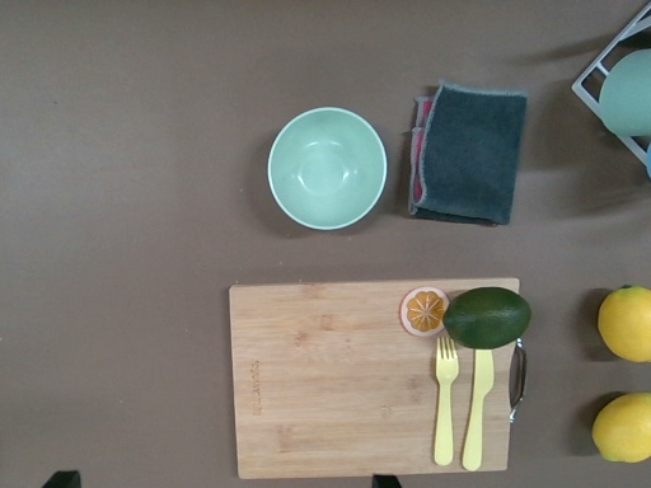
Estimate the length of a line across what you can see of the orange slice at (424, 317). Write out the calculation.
True size ≈ 5.7 cm
Edges: (424, 286), (424, 336)
Size in the image = 336 - 286 = 50 px
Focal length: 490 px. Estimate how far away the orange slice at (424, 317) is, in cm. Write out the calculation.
Distance from the camera = focal length * true size / size in the image = 490 * 5.7 / 50 = 55.9 cm
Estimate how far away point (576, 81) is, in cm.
52.8
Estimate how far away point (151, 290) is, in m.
0.577
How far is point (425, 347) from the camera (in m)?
0.569
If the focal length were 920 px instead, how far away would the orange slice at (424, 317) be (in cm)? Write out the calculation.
Distance from the camera = focal length * true size / size in the image = 920 * 5.7 / 50 = 104.9 cm
